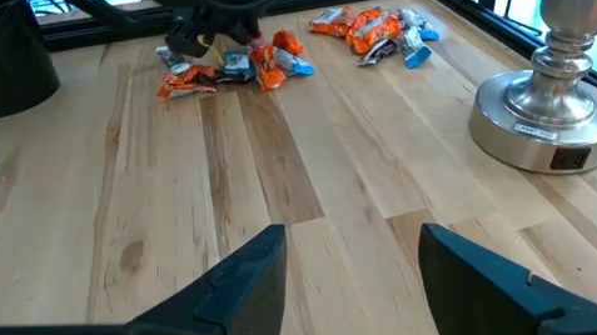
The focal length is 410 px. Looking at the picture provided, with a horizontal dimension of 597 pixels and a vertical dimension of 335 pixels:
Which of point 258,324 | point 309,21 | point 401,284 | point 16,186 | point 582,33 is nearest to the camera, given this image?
point 258,324

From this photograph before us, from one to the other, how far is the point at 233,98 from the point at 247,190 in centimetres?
16.2

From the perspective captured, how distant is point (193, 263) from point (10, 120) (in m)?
0.340

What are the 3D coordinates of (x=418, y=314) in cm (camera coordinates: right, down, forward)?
(7.9, 9.6, 26.0)

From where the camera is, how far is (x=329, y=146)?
0.400 metres

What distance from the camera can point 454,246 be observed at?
8.7cm

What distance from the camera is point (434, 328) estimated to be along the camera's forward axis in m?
0.251

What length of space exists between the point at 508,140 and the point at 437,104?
109 mm

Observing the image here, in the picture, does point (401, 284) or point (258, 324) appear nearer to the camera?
point (258, 324)

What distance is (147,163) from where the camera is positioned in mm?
407

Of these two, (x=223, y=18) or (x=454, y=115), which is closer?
(x=454, y=115)

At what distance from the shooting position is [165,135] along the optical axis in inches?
17.31

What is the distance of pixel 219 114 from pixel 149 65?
17.7 cm

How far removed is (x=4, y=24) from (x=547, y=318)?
1.863 ft

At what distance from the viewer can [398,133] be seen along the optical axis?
1.340 feet

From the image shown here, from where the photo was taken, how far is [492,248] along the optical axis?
0.293 meters

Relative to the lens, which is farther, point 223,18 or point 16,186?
point 223,18

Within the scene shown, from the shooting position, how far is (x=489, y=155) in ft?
1.212

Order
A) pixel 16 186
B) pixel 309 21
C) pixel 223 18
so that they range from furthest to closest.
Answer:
pixel 309 21 > pixel 223 18 > pixel 16 186

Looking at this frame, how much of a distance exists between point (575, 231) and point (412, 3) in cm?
49.3

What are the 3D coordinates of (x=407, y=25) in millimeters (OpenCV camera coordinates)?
(156, -202, 571)

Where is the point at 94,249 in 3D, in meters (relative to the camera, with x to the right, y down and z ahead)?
(-0.161, 0.065, 0.329)

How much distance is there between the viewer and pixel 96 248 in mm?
330
